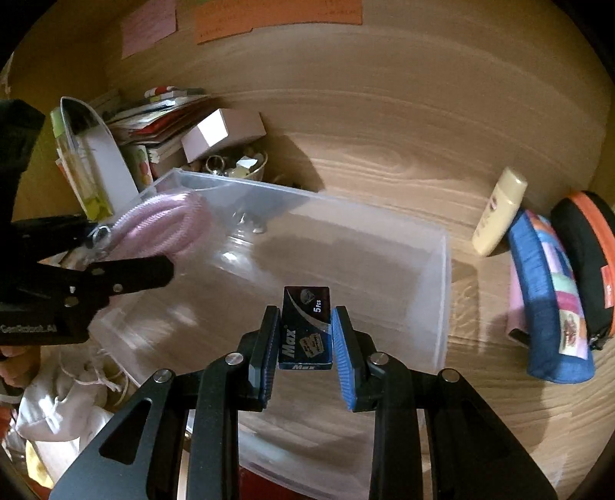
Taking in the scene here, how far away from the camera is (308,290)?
135 millimetres

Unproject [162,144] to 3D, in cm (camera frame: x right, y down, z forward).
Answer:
(-15.9, -12.6, 21.2)

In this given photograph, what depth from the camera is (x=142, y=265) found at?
0.107 meters

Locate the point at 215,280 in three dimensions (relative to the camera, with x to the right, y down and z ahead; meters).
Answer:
(-0.081, 0.023, 0.209)

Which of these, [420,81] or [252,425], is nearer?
[252,425]

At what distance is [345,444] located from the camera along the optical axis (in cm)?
11.7

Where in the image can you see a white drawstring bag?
(65, 400)

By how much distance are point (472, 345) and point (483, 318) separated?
0.107 ft

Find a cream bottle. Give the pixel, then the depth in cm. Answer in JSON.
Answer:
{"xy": [498, 212], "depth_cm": 17.6}

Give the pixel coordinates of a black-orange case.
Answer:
(588, 262)

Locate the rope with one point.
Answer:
[165, 227]

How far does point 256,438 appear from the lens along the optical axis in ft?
0.397

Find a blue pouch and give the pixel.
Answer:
(550, 300)

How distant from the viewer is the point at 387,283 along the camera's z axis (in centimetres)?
20.0

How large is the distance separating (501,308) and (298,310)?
0.670ft

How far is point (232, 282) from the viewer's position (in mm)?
207

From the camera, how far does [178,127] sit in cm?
21.5

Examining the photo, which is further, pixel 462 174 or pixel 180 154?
pixel 180 154

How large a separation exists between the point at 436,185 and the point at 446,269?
163 mm

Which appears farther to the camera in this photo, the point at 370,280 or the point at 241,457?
the point at 370,280

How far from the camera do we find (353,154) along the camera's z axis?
0.825ft
